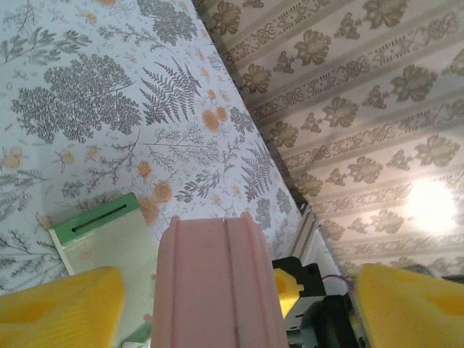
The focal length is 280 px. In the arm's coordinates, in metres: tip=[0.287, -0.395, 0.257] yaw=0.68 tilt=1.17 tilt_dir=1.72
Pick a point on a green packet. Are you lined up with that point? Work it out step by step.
Green packet: at (109, 243)
Going straight down, the gripper lands at: (19, 303)
Error right in the image ≈ 0.057 m
Error up in the image ≈ 0.057 m
Image right, in the arm's axes = (cos(yaw), sin(yaw)) = (cos(0.68), sin(0.68)) = (0.778, 0.629)
Image up, in the arm's axes = (-sin(yaw), cos(yaw)) = (-0.629, 0.778)
Move = error right * image right + error up * image up = 0.057 * (0.778, 0.629) + 0.057 * (-0.629, 0.778) = (0.008, 0.080) m
Goal = tip + move = (0.287, -0.395) + (0.008, 0.080) = (0.295, -0.315) m
Distance to move = sqrt(0.008^2 + 0.080^2) = 0.080 m
Lined up (within 0.02 m)? 0.080 >= 0.02, so no
